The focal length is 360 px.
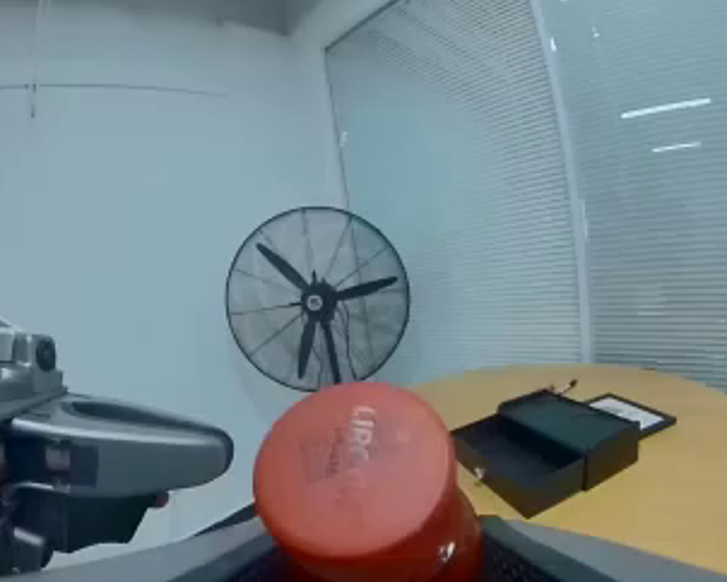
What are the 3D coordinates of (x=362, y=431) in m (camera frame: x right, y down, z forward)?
(0.000, 0.026, 0.064)

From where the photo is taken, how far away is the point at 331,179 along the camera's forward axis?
1.922 meters

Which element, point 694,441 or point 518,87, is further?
point 518,87

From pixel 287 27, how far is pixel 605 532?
2670mm

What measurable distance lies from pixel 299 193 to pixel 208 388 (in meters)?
1.096

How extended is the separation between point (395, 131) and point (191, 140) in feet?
3.102

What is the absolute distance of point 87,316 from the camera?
49.69 inches

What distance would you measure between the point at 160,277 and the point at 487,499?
149.2 centimetres

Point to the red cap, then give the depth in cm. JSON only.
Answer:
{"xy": [367, 506], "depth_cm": 5.4}

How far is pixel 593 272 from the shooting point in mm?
1104

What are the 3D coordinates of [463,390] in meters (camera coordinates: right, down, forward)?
(0.296, 0.294, 1.023)

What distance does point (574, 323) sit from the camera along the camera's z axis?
116.9cm

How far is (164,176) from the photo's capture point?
1516mm

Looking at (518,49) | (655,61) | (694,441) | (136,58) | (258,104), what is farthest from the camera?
(258,104)

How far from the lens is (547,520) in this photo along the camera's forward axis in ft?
1.389

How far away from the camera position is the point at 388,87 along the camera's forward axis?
1625 mm

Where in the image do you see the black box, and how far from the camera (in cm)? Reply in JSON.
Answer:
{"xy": [557, 443], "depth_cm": 52.3}

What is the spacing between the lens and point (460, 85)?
1.376 meters

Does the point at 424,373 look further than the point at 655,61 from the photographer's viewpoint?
Yes
